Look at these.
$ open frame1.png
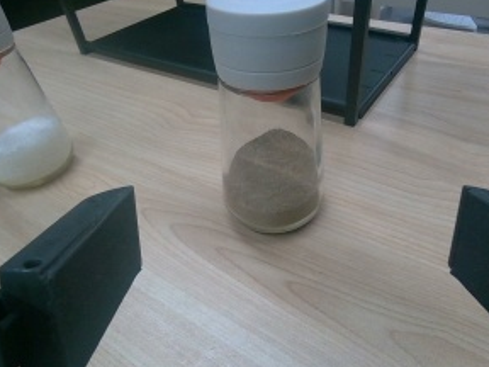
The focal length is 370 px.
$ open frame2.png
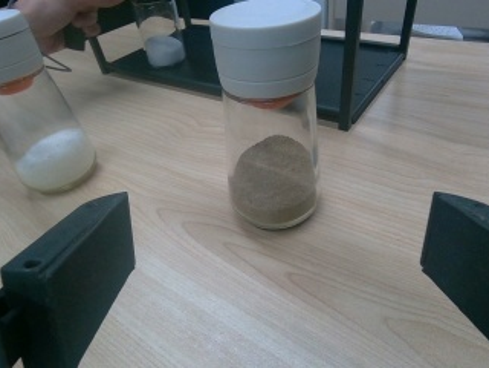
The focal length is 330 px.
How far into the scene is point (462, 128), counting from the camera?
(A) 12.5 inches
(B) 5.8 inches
(A) 12.5 inches
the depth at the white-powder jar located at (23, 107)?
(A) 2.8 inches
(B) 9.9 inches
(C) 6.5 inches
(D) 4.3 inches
(B) 9.9 inches
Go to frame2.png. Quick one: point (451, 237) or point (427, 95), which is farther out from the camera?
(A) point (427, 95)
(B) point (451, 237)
(A) point (427, 95)
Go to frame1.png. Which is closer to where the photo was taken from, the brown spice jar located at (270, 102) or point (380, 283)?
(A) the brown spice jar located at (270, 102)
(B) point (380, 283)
(A) the brown spice jar located at (270, 102)
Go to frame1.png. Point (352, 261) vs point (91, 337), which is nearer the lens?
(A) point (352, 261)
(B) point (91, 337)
(B) point (91, 337)
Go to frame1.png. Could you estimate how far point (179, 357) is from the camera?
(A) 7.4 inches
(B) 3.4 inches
(A) 7.4 inches
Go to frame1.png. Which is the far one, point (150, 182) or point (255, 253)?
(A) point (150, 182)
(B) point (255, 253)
(A) point (150, 182)
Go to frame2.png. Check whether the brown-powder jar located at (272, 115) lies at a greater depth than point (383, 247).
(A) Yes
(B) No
(B) No
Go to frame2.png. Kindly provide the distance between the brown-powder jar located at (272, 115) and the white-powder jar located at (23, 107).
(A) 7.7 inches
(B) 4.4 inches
(A) 7.7 inches
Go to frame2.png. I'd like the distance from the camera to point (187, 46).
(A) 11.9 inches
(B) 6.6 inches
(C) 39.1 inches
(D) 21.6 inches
(D) 21.6 inches
